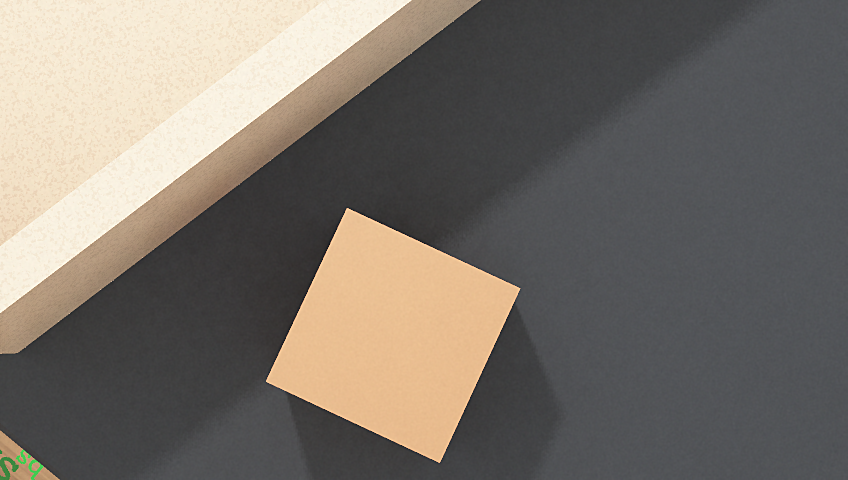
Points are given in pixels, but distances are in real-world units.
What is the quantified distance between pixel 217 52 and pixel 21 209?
71 millimetres

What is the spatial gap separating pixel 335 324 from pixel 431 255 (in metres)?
0.030

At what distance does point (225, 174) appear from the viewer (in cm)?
46.3

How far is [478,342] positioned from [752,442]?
98mm

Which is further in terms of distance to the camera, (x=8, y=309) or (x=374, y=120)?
(x=374, y=120)

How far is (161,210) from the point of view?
0.444 metres

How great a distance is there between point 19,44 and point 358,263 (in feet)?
0.416

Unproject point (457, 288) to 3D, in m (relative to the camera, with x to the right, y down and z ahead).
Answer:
(0.009, 0.012, 0.444)

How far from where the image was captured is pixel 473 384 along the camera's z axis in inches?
17.42

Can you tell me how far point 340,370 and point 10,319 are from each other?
8.4 cm

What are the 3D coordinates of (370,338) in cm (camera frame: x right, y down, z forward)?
(-1.4, 2.5, 44.3)

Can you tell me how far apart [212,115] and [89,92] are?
0.086m

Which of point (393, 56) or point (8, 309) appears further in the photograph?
point (393, 56)

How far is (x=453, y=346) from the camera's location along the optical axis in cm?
44.3

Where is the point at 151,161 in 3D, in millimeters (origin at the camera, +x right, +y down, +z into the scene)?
(-66, -19, 419)

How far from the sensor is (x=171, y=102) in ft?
1.616

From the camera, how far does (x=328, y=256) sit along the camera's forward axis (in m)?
0.444

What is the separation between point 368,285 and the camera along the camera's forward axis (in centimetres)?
44.4

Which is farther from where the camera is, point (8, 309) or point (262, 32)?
point (262, 32)

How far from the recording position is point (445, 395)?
0.442 meters

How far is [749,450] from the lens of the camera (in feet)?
1.609
